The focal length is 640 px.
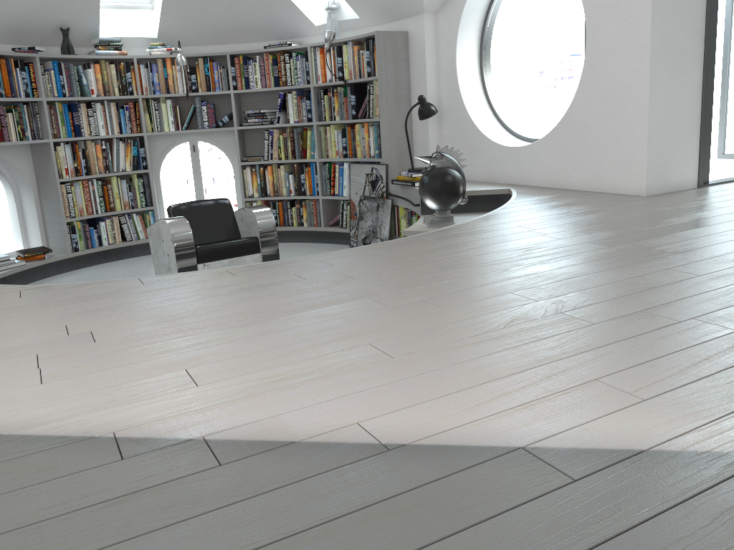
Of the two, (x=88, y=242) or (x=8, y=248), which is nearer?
(x=88, y=242)

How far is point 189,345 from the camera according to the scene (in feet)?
5.98

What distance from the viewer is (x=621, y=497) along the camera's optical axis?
1.00 meters

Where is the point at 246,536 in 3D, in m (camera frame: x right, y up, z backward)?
(-0.18, -0.43, -0.96)

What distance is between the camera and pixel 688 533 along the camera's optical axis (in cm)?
91

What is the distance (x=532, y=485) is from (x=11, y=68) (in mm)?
6107

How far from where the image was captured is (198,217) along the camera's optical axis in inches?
203

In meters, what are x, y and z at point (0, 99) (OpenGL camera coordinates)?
(-3.19, 1.36, -5.52)

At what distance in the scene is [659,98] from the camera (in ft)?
13.1

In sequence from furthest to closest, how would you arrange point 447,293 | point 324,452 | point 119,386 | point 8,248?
point 8,248
point 447,293
point 119,386
point 324,452

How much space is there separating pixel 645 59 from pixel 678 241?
1.69 metres

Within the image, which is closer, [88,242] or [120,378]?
[120,378]

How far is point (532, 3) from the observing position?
103 feet

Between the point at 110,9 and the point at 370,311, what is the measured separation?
5788 millimetres

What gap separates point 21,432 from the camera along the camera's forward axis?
135 centimetres

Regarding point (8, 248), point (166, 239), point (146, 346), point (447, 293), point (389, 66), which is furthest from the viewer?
point (8, 248)

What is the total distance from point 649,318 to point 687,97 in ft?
9.53

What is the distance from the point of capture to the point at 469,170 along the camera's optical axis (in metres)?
5.64

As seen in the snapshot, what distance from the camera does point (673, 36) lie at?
3.96 meters

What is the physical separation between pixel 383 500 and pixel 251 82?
6198 millimetres

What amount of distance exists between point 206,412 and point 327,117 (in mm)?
5418

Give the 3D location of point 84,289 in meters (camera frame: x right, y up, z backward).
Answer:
(-1.14, -0.14, -2.56)

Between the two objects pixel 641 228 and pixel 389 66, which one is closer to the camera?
pixel 641 228
